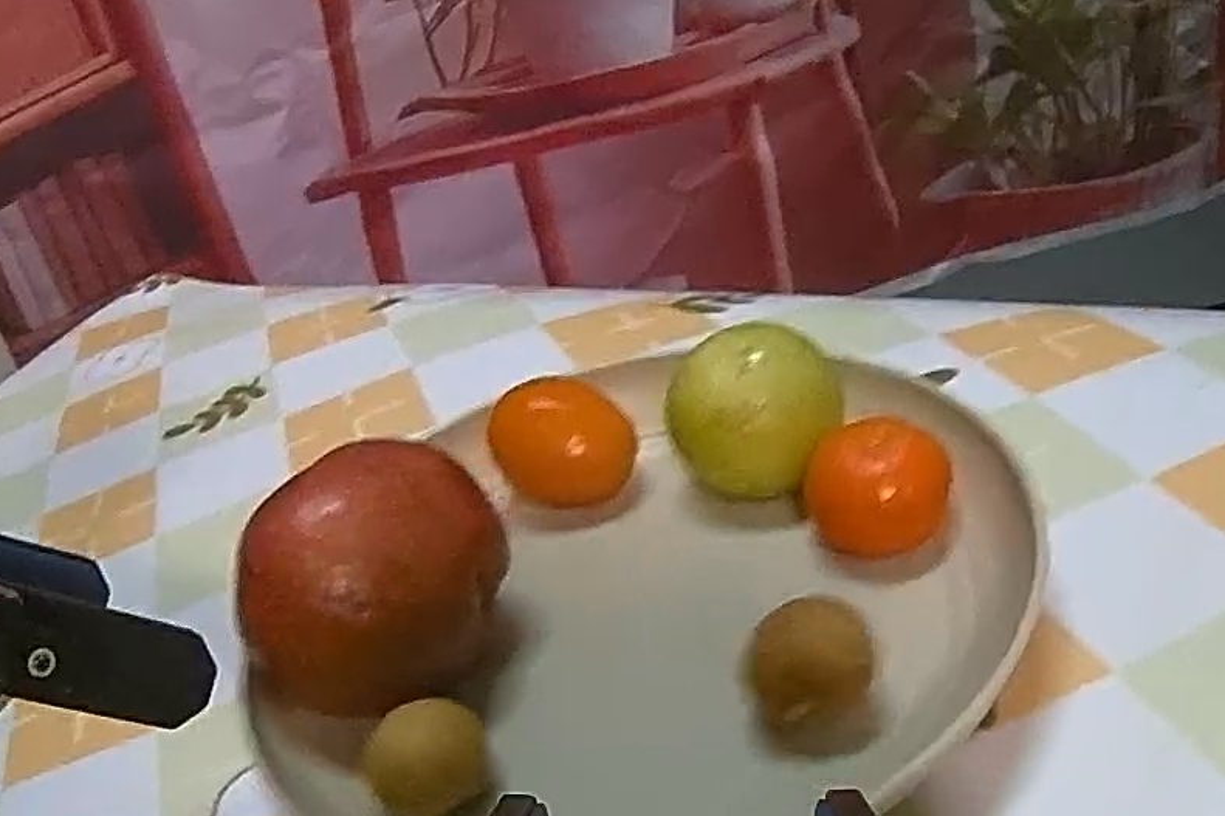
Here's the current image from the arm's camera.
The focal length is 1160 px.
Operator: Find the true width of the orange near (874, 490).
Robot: approx. 37 millimeters
